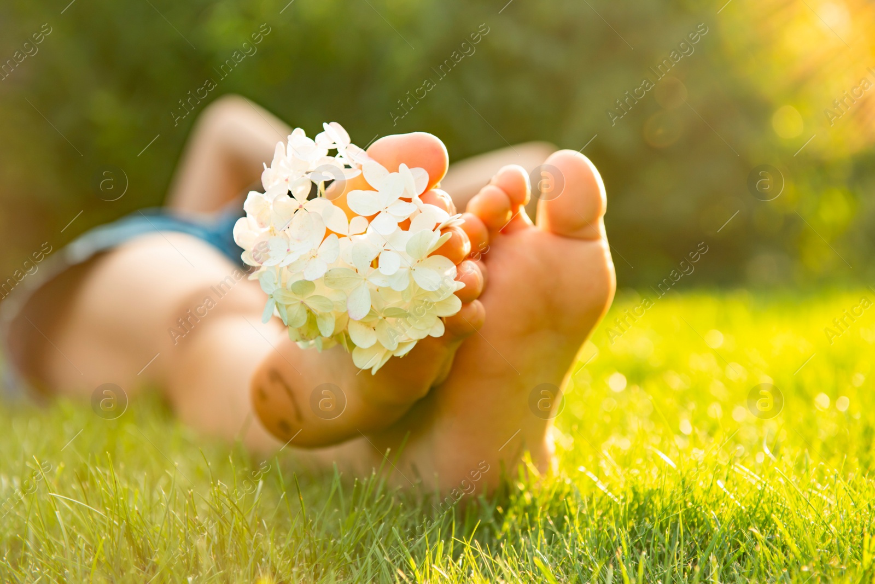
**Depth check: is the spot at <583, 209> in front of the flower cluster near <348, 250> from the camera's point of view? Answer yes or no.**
no

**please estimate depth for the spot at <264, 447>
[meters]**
About 0.79 m.

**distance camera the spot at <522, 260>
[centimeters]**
That's 67 cm.

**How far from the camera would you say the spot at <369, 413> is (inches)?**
That's 26 in.

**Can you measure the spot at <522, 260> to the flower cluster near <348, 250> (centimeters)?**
Estimated: 14 cm.

